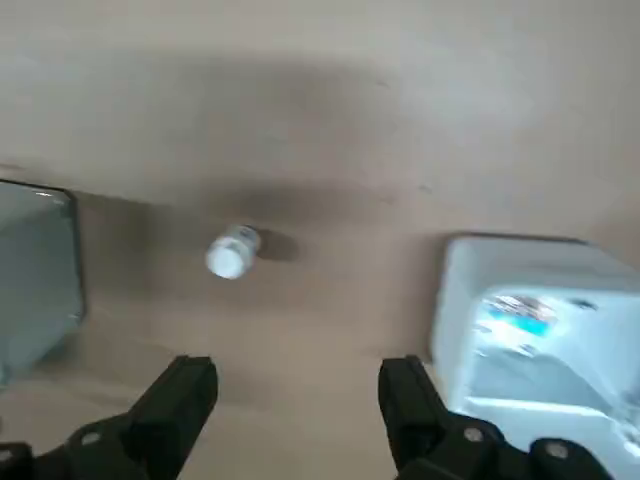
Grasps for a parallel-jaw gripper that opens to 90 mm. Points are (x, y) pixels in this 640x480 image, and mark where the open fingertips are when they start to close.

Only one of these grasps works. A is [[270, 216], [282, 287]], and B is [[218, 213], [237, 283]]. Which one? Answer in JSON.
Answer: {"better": "B", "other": "misses"}

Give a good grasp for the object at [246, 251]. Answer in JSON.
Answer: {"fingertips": [[211, 232], [259, 266]]}

